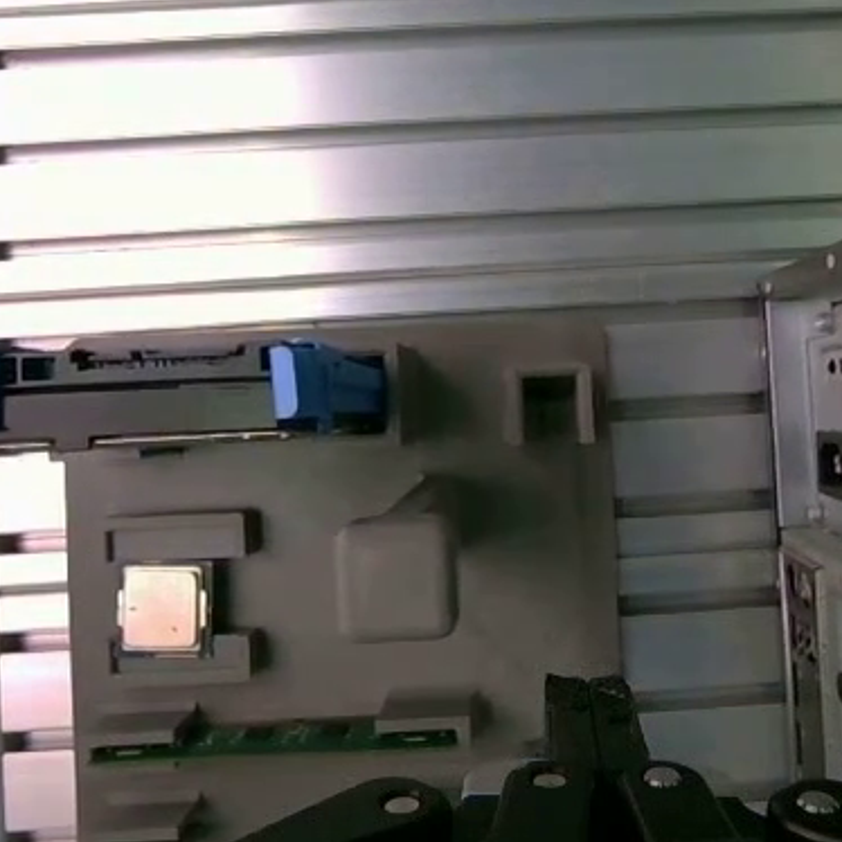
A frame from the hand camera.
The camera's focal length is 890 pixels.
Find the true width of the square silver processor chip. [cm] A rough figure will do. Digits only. 3
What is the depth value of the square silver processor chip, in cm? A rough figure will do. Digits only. 34
